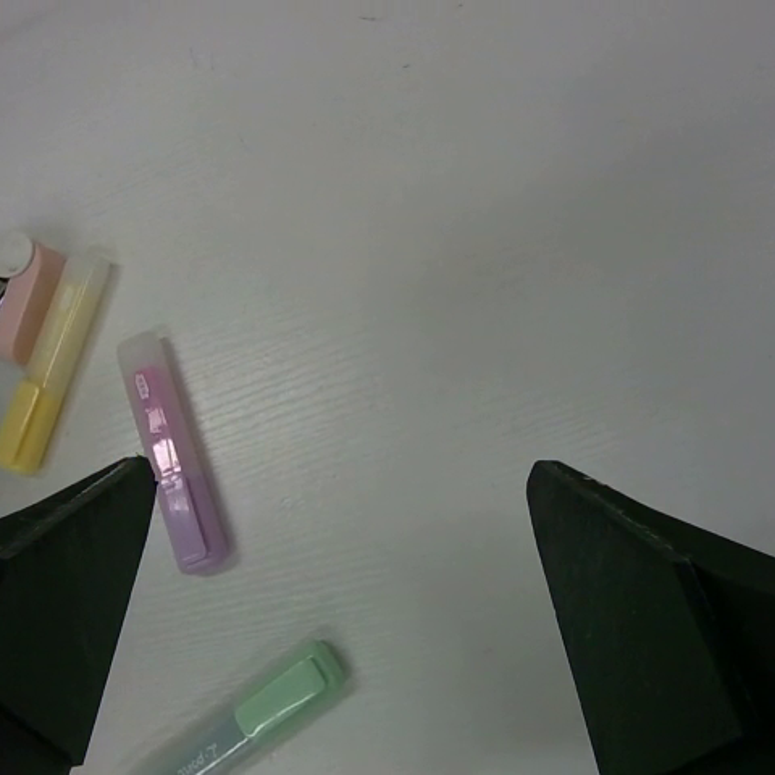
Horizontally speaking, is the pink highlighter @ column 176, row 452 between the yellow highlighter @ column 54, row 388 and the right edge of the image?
yes
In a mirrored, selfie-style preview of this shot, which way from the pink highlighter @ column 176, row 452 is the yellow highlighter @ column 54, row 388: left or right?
right
